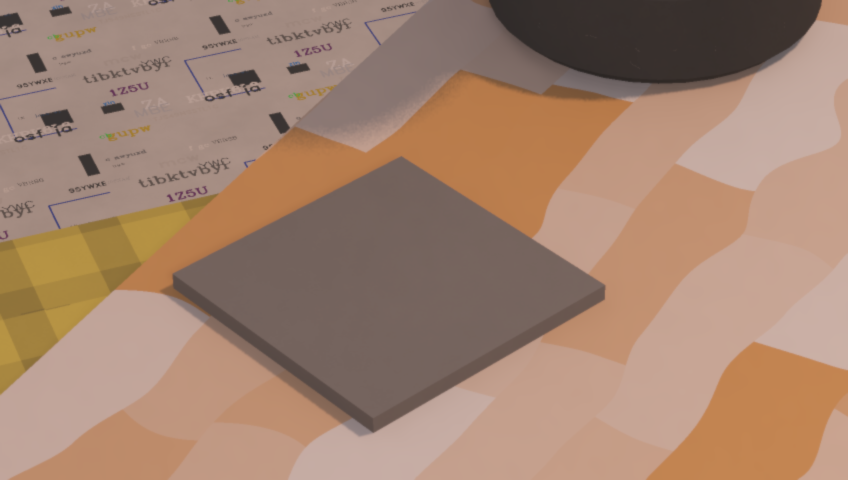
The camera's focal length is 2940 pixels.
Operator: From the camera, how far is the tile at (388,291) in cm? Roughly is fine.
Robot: The tile at (388,291) sits about 78 centimeters away.
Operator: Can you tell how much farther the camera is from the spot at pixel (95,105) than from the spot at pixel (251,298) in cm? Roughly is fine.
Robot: Depth difference is 158 centimeters.
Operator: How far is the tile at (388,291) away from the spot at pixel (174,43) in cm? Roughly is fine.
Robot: 167 centimeters
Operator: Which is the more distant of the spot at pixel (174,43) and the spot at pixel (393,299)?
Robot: The more distant is the spot at pixel (174,43).
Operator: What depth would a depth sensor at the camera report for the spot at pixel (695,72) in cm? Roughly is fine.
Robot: 86 centimeters or so.
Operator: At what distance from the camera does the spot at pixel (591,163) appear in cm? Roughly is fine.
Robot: The camera is 84 centimeters from the spot at pixel (591,163).
